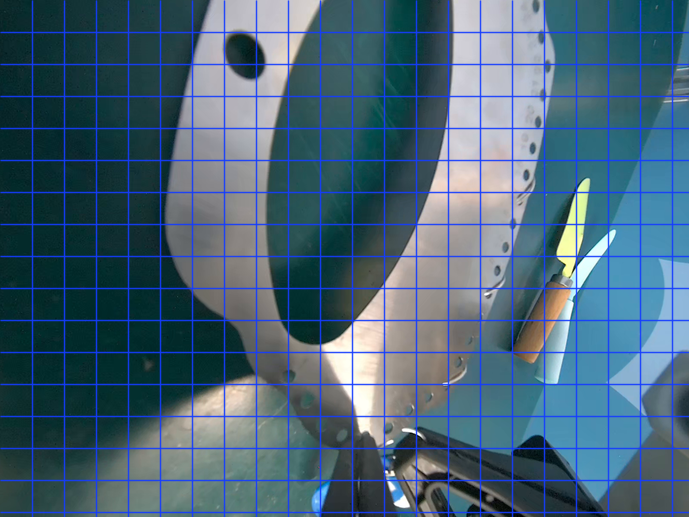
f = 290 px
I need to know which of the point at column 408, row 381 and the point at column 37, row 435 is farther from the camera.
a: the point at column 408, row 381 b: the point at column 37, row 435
a
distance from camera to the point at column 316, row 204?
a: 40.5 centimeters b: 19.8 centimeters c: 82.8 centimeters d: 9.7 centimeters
d
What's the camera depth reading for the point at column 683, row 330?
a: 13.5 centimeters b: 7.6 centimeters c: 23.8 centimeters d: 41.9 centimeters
d
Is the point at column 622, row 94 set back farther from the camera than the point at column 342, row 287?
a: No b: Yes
b
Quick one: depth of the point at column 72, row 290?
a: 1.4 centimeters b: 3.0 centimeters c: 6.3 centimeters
c
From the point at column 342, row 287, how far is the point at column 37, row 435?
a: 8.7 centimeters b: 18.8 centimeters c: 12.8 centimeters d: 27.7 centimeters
a
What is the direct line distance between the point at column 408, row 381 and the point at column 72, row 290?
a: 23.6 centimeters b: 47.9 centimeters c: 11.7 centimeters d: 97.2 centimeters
c
